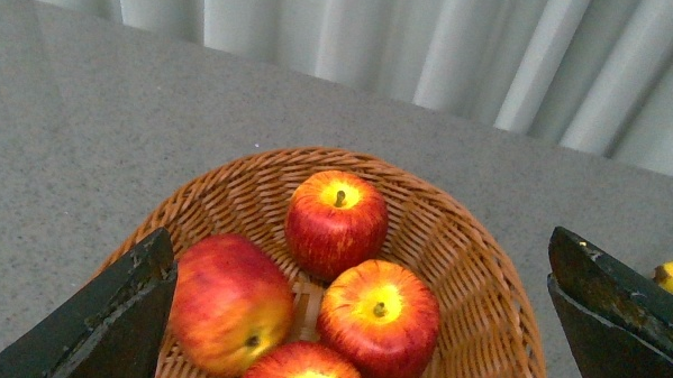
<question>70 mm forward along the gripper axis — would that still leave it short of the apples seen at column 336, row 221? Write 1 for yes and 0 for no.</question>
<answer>1</answer>
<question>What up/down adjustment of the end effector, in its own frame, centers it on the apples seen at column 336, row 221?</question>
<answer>down by 117 mm</answer>
